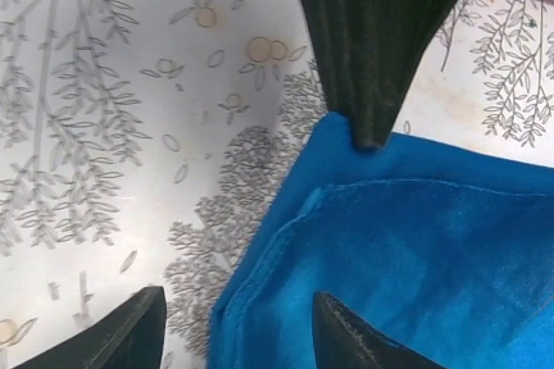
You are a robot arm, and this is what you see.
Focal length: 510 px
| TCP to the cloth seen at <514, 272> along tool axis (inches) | 1.4 |
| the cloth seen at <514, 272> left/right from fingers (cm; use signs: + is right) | 10.9 |
